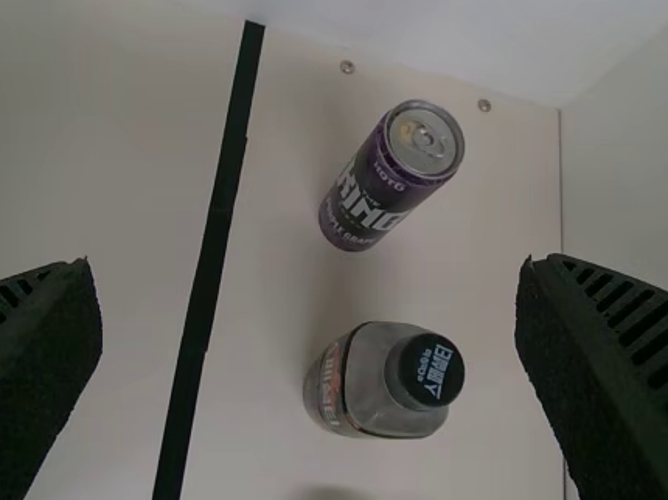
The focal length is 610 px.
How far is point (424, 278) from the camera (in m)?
0.517
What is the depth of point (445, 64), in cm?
57.5
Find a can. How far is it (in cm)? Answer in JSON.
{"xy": [382, 182], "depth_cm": 38.7}
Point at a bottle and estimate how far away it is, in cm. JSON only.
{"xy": [367, 384], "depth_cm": 33.9}
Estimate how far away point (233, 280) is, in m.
0.467
